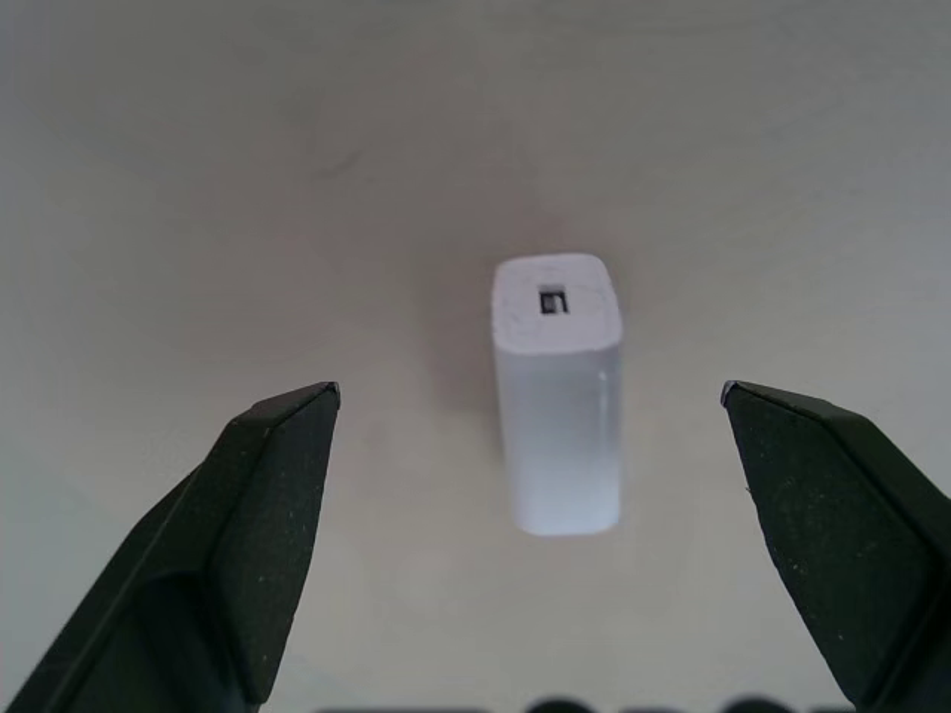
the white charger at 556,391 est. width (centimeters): 2
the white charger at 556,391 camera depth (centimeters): 10
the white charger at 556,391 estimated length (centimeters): 6
